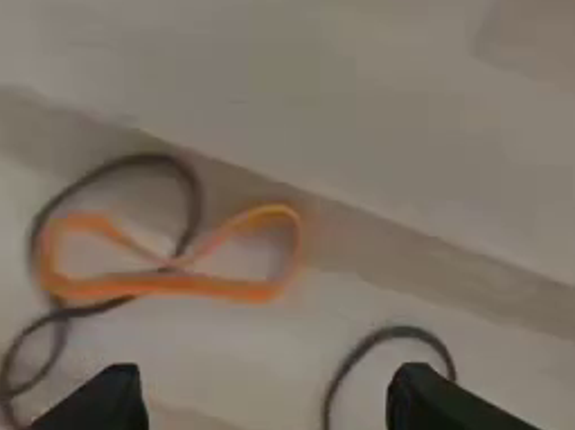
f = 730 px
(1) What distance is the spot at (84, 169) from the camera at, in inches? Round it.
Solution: 7 inches from the camera.
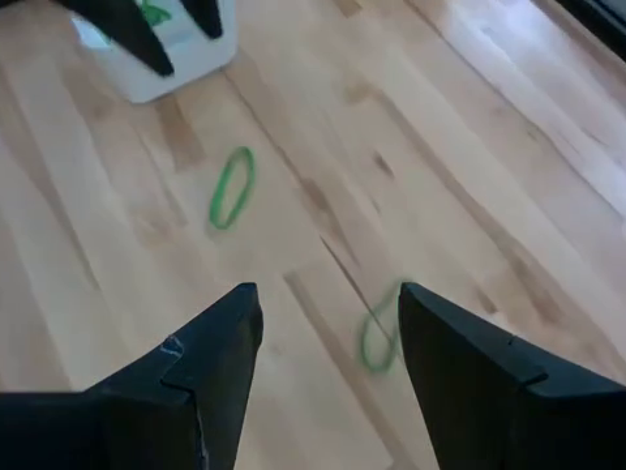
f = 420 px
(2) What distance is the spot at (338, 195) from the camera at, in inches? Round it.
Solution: 15 inches from the camera.
